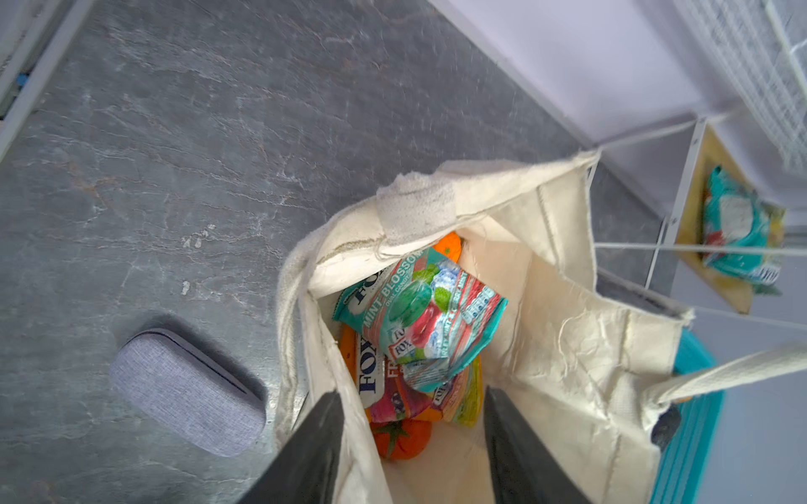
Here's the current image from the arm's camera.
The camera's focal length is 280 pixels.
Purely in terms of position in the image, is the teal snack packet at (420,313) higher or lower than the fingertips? higher
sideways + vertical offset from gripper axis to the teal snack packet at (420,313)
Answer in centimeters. 1 cm right / 9 cm down
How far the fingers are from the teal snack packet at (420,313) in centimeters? 18 cm
